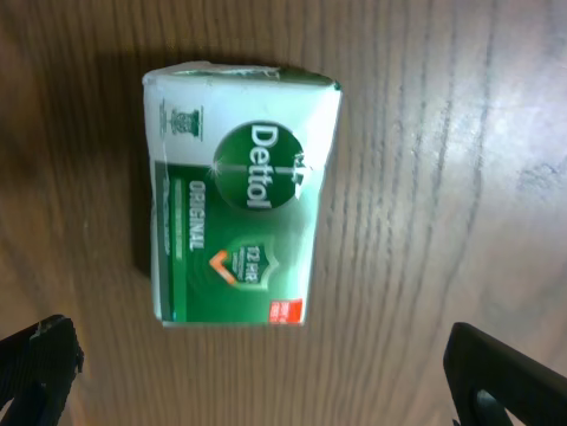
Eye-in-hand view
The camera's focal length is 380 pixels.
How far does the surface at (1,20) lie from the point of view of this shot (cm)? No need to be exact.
Roughly 11 cm.

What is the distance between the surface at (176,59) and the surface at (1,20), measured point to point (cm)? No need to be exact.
Roughly 5 cm.

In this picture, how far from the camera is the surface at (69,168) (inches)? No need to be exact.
Roughly 5 in.

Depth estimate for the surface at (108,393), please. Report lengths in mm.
Roughly 178 mm.

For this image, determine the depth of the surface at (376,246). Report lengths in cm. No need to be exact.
Roughly 16 cm.

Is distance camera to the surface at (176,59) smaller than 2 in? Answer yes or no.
No.

